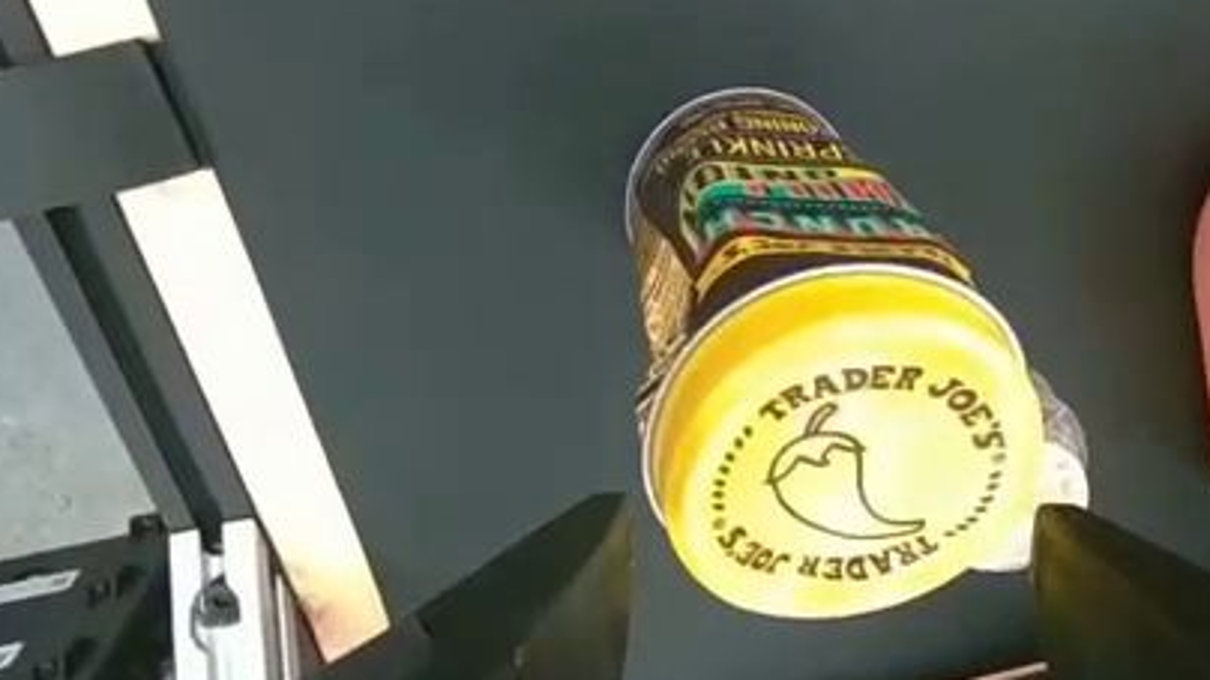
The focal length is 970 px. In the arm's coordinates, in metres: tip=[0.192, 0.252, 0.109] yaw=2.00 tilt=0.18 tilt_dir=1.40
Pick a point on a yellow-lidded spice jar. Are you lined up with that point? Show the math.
Yellow-lidded spice jar: pixel (834, 480)
Going straight down, the gripper lands at: (822, 479)
Offset right in the image ≈ 0.002 m
Offset up in the image ≈ 0.000 m
Image right, in the arm's axes = (cos(yaw), sin(yaw)) = (cos(2.00), sin(2.00)) = (-0.416, 0.909)
Image up, in the arm's axes = (-sin(yaw), cos(yaw)) = (-0.909, -0.416)
Move = offset right × image right + offset up × image up = 0.002 × (-0.416, 0.909) + 0.000 × (-0.909, -0.416) = (-0.001, 0.002) m
New position = tip + move = (0.192, 0.252) + (-0.001, 0.002) = (0.191, 0.254) m
Distance to move = √((-0.001)² + 0.002²) = 0.002 m
Lined up (within 0.02 m)? 0.002 < 0.02, so yes
